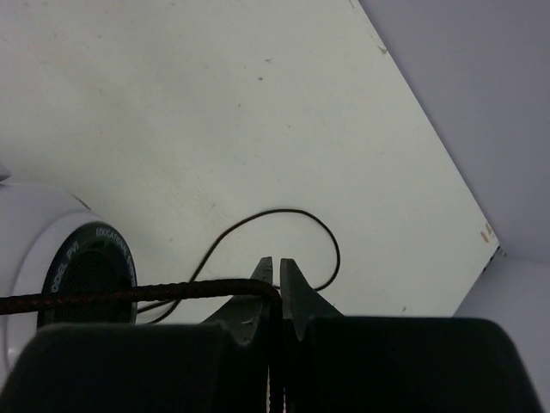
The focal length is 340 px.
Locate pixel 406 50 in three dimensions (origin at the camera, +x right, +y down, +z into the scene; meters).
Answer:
(0.192, -0.238, 0.504)

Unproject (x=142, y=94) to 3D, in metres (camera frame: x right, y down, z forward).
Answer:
(-0.153, -0.128, 0.374)

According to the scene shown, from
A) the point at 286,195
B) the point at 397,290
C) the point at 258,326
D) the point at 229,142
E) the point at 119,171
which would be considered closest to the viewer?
the point at 258,326

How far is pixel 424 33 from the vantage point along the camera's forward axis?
46.7cm

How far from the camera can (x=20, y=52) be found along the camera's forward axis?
326 millimetres

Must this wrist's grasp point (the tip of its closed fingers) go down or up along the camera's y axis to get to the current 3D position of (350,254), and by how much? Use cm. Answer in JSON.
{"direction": "down", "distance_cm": 4.5}

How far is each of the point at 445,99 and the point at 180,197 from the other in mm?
424

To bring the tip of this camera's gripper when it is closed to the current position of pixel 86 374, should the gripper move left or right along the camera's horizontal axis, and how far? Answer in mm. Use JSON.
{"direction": "left", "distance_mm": 16}

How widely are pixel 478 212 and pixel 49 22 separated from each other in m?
0.705

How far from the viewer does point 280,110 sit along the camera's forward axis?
0.447 m

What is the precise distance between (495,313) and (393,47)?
508 mm

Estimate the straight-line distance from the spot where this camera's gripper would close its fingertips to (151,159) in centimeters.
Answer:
28.4

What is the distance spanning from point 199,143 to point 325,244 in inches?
8.79

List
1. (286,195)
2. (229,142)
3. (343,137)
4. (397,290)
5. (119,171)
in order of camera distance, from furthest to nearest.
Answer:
(397,290) → (343,137) → (286,195) → (229,142) → (119,171)

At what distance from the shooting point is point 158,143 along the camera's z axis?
384 mm

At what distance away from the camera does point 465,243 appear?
624 mm

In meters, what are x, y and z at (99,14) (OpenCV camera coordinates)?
(-0.190, -0.205, 0.352)

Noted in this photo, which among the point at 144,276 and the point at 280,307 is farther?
the point at 144,276

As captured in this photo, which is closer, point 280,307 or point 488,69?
point 280,307

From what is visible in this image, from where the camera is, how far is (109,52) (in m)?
0.358

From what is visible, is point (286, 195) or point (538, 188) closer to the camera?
point (286, 195)

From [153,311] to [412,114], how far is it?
18.92 inches

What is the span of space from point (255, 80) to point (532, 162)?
1.392 ft

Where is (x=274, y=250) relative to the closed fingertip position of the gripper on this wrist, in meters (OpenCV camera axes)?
(-0.004, 0.033, 0.304)

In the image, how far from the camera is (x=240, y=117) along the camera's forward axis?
0.424 metres

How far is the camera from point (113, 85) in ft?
1.184

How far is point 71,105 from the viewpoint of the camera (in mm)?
346
